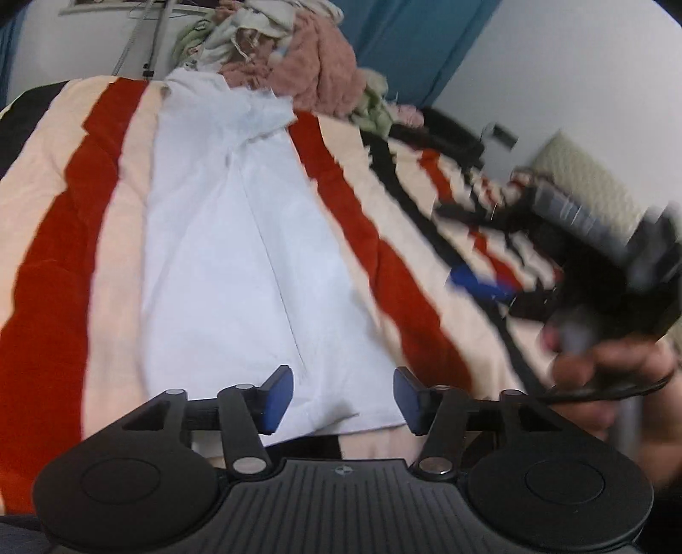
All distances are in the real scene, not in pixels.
The point at (141, 316) lies at a distance from the point at (157, 208) of about 136 millimetres.
Judging by eye, the point at (157, 208) is 273 millimetres from the camera.
Behind the point at (401, 472), at a greater camera distance, sits the point at (509, 114), by 1427 millimetres.
The camera sees the point at (414, 540) at a depth of 41 millimetres.
The photo places the point at (510, 117) at a depth of 1487 millimetres.
The distance between the lens and the point at (259, 253) is 287 millimetres.
distance from the point at (414, 540) to the point at (401, 472) is roughly 18 millimetres
The range from the camera to the point at (141, 316) is 199 millimetres.
